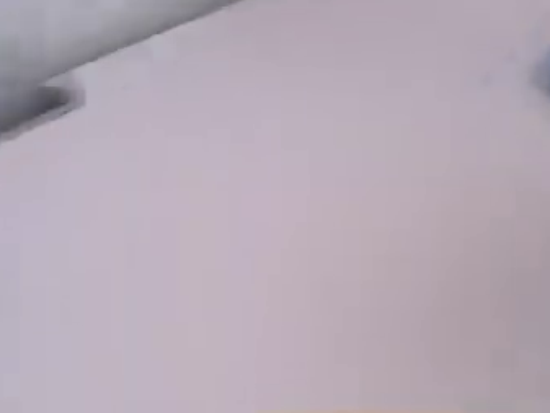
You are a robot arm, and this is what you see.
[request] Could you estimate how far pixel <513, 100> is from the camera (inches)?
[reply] 20.7 in.
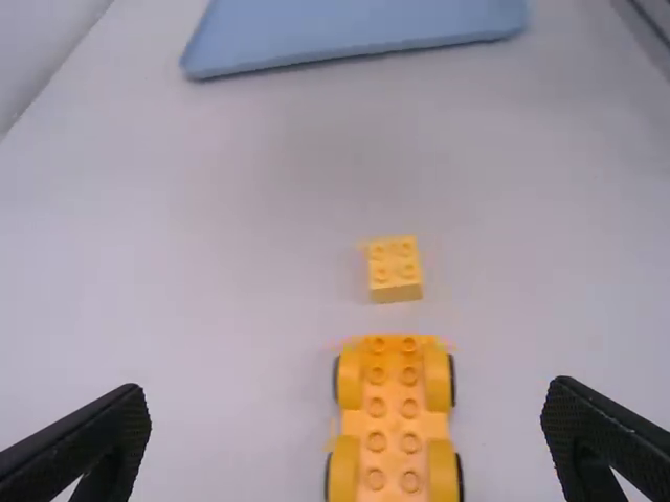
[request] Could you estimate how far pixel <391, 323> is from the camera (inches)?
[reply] 9.8 in.
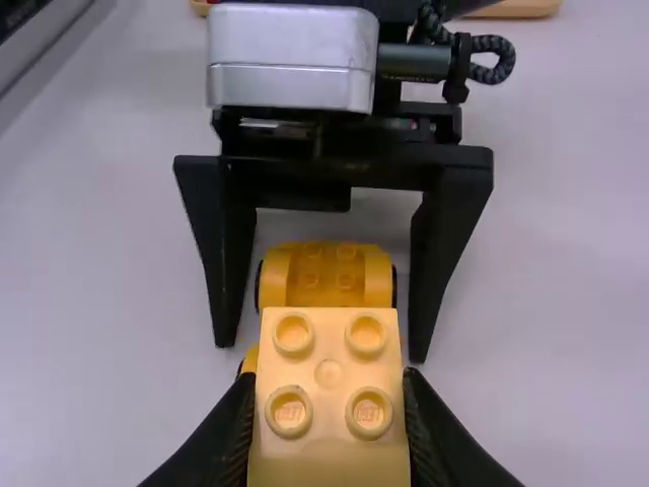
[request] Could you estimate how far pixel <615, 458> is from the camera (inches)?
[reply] 5.9 in.
